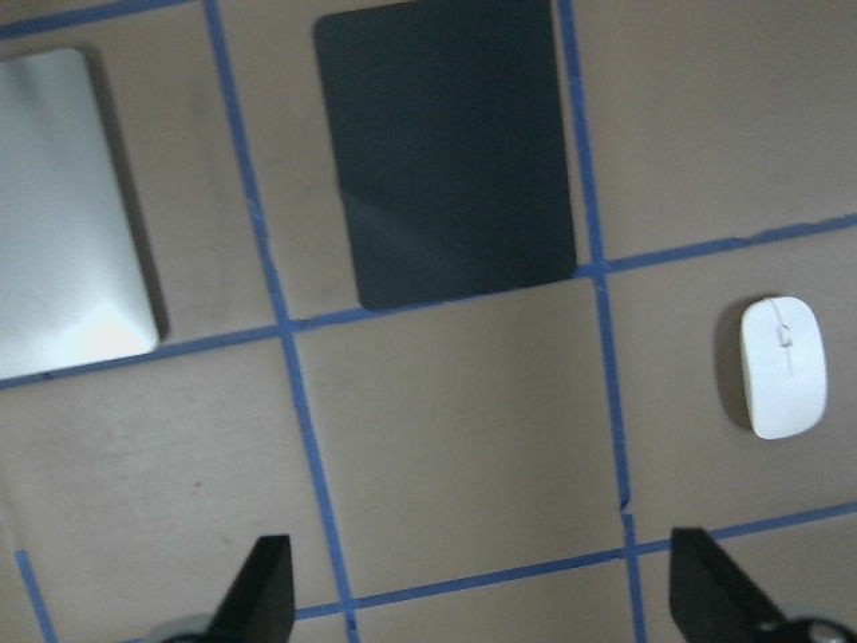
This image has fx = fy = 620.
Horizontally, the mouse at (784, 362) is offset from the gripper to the right.
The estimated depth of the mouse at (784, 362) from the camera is 46.3 cm.
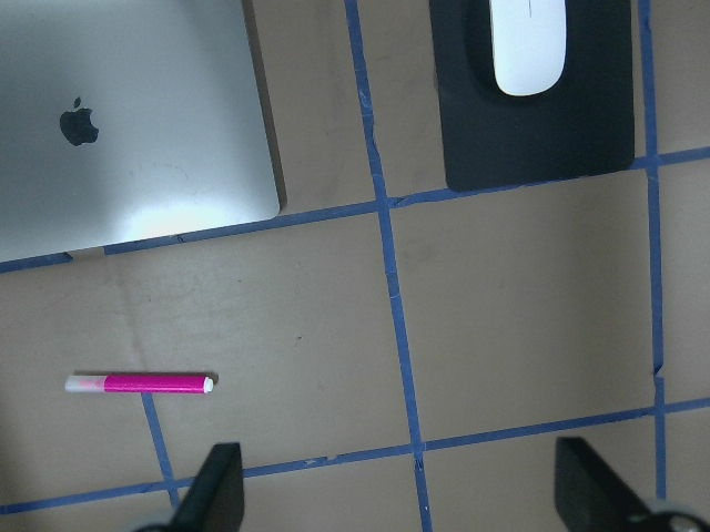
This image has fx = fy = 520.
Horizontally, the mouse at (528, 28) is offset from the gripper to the right.
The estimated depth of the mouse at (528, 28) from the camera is 40.2 cm.
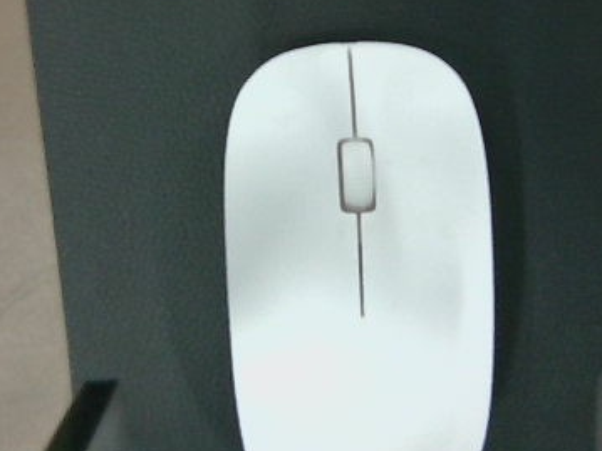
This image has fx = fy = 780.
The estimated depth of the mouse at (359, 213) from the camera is 16.8 cm.
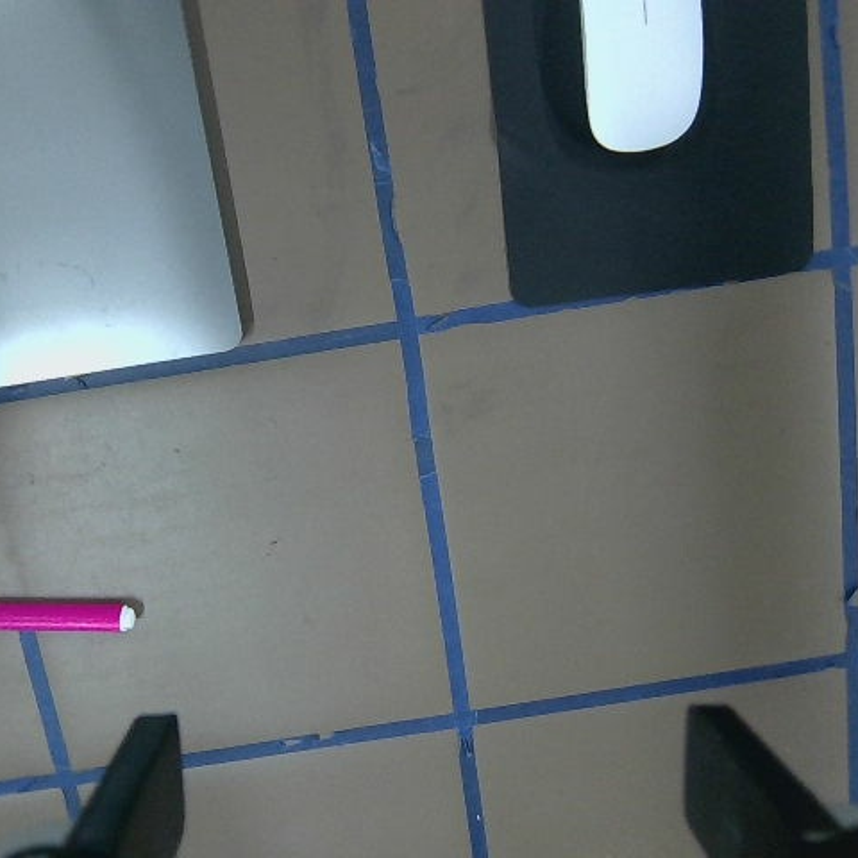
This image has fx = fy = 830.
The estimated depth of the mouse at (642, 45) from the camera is 40.2 cm.
